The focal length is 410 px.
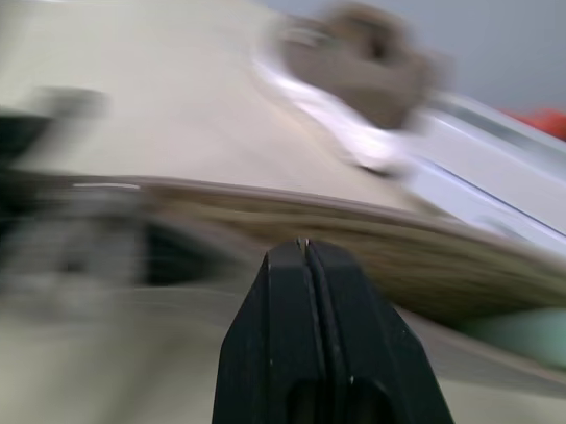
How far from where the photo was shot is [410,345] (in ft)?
0.210

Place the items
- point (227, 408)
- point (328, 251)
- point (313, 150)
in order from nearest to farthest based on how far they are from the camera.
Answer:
point (227, 408) < point (328, 251) < point (313, 150)

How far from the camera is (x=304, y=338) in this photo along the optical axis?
0.061 m

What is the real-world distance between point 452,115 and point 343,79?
4.49 inches

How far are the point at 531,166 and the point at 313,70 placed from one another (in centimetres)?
22.4

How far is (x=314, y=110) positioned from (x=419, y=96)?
0.345 feet

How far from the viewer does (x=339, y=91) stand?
39.7cm

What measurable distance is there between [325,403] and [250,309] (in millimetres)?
19

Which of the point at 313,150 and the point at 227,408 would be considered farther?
the point at 313,150

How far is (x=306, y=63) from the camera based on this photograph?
1.407 feet

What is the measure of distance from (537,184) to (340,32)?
222 millimetres

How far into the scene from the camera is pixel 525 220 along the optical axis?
29.3cm

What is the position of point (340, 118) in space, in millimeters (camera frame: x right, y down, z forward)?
(54, -89, 396)

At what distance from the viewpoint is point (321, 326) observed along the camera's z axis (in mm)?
65

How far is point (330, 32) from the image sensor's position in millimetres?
403

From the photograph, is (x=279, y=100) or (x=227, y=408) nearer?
(x=227, y=408)

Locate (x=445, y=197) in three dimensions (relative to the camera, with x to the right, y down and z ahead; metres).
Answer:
(0.124, -0.011, 0.321)

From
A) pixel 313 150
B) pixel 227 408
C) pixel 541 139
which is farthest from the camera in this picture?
pixel 313 150

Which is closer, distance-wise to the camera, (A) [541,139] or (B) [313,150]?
(A) [541,139]

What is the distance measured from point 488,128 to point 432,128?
0.040 meters

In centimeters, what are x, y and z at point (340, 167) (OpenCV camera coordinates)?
(5.4, -4.2, 39.2)

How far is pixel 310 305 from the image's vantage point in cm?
6.7

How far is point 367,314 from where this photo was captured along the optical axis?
0.067m
